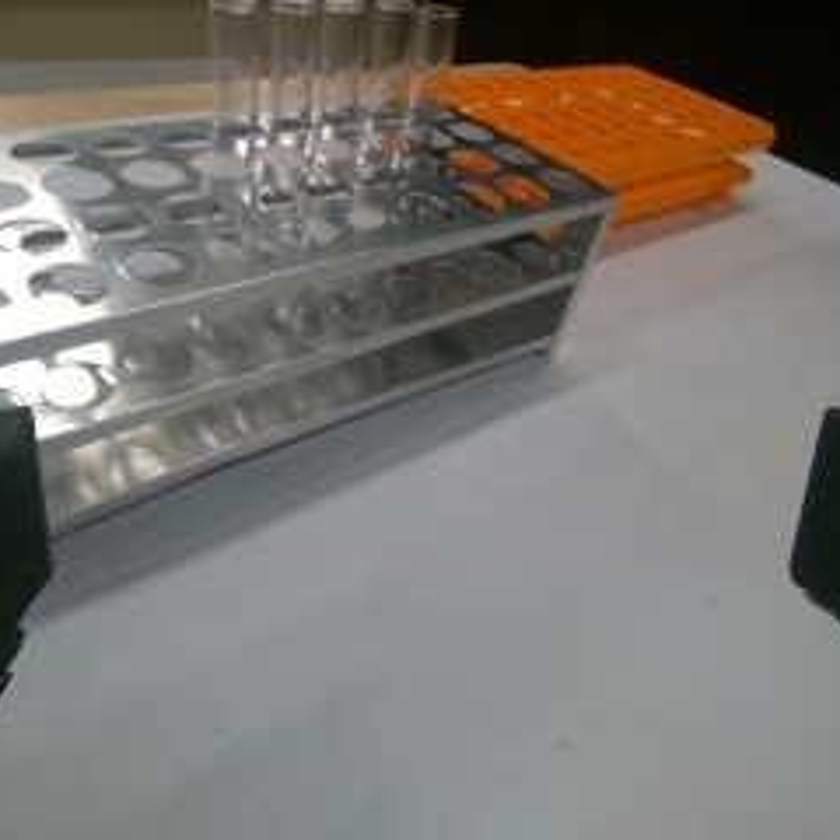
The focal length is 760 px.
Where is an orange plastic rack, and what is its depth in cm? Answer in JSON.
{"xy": [610, 117], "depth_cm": 44.2}
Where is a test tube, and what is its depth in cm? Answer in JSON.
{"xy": [243, 50], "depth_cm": 25.6}
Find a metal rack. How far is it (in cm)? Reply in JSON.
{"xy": [155, 281], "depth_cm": 18.5}
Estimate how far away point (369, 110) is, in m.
0.30
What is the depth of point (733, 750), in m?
0.20
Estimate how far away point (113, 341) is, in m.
0.19
